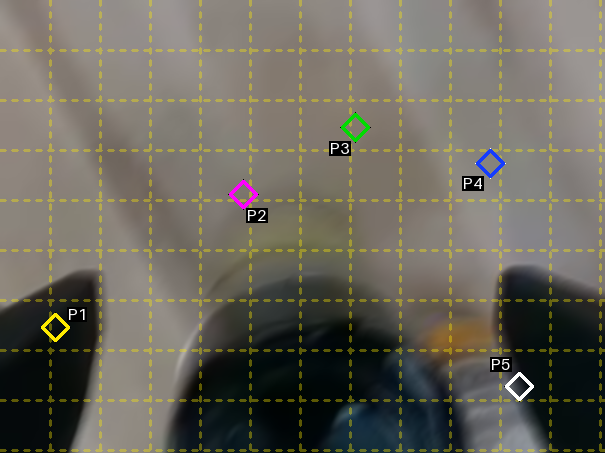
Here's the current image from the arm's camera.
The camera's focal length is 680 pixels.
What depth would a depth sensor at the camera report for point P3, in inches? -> about 7.7 inches
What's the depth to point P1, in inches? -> about 3.3 inches
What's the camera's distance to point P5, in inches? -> about 4.2 inches
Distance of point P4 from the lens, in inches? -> about 7.9 inches
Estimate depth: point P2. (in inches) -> about 7.8 inches
